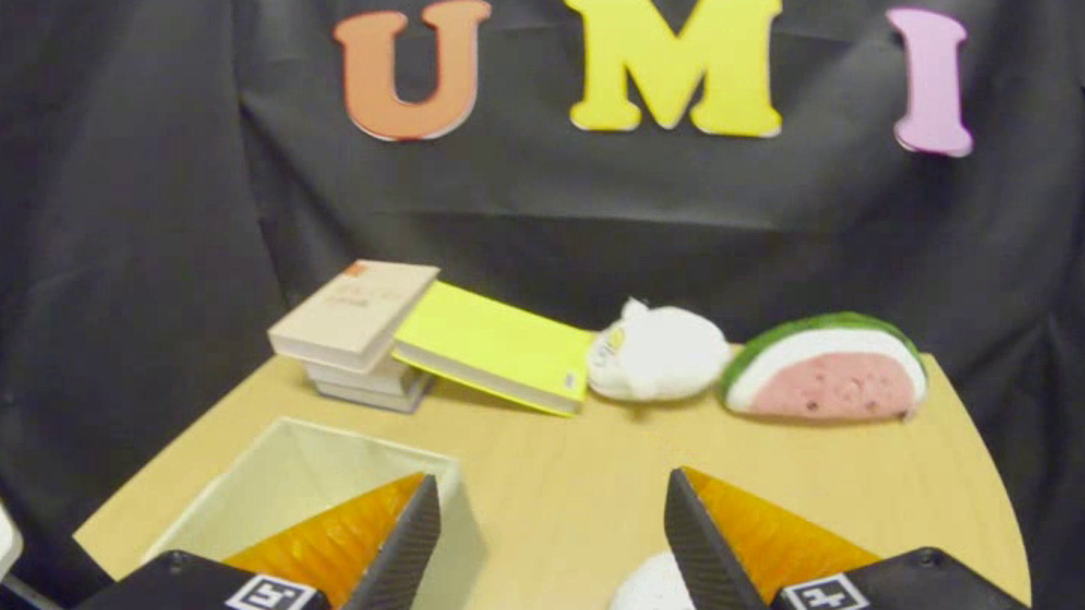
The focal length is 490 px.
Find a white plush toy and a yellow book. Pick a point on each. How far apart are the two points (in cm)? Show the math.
White plush toy: at (658, 353), depth ≈ 61.2 cm
Yellow book: at (478, 341), depth ≈ 63.4 cm
Gap across the image ≈ 23.6 cm
Depth gap = 63.4 − 61.2 = 2.2 cm
Straight-line distance = √(gap across the image² + depth gap²) = √(23.6² + 2.2²) = 23.7 cm
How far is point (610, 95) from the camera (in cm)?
73.3
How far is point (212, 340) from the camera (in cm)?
91.5
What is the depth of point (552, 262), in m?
0.883
